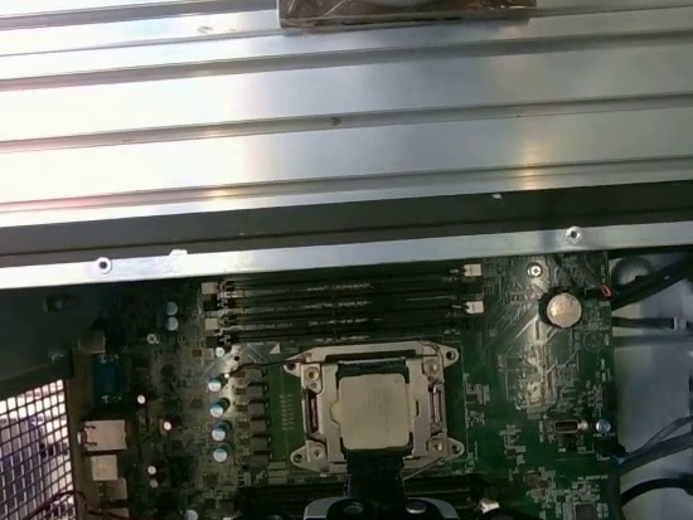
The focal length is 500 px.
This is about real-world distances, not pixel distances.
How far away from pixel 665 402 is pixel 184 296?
0.301 metres

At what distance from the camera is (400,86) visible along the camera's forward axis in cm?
32.3

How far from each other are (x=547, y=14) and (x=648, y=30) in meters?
0.064

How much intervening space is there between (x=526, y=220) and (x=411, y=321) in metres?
0.154

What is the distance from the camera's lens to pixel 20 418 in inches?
8.80

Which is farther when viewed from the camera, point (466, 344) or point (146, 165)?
point (146, 165)

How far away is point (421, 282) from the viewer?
292mm

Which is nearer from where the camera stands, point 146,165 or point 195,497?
point 195,497

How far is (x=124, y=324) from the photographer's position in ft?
0.970

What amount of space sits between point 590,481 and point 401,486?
0.220 m

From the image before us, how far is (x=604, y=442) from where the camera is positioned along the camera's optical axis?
0.290 metres

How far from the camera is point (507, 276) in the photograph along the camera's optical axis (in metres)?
0.294

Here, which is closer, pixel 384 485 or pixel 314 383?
pixel 384 485

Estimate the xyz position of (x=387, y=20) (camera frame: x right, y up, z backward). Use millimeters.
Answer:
(26, 151, -320)

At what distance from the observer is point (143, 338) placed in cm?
29.6

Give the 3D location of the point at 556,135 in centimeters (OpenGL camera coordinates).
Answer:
(13.3, 7.9, -32.0)

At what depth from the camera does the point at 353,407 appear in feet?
0.935

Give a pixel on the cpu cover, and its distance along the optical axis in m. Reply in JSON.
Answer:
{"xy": [376, 358], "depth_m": 0.292}
